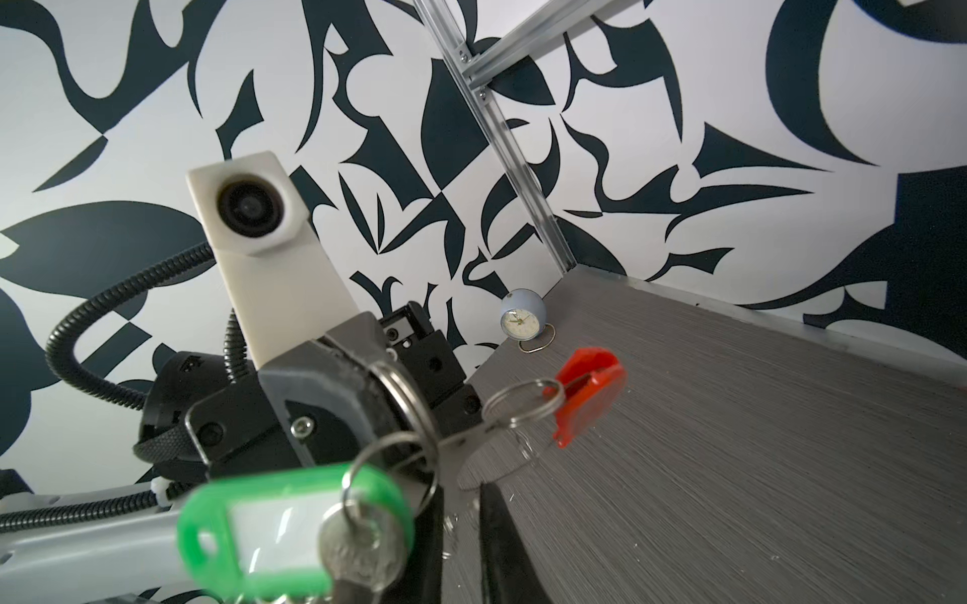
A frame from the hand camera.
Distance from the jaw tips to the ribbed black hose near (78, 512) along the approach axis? roughly 0.07 meters
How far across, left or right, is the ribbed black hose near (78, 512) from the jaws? 0.23 meters to the left
